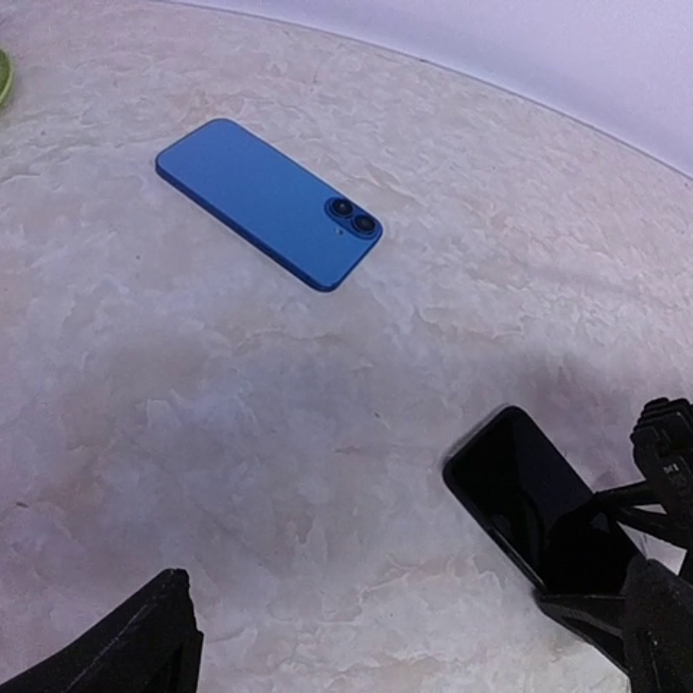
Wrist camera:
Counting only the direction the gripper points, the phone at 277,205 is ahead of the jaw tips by 10 inches.
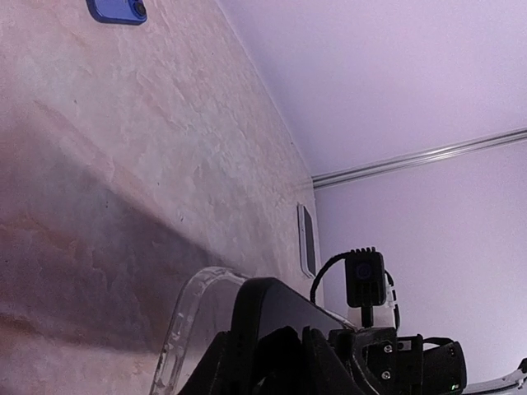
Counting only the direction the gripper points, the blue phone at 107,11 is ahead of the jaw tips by 6 inches.
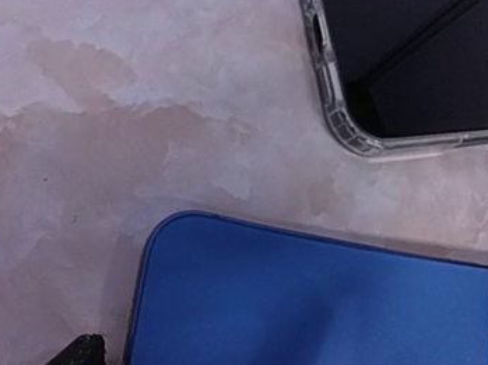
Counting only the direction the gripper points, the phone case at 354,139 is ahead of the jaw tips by 2 inches.
